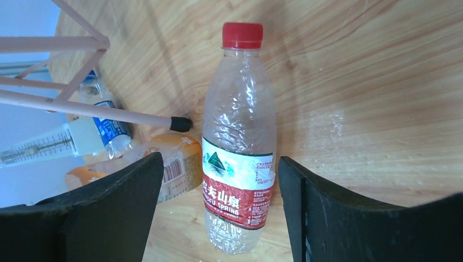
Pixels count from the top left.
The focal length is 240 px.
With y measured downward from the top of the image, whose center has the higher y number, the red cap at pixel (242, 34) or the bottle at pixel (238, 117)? The bottle
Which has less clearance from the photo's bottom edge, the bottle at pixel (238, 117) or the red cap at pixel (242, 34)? The bottle
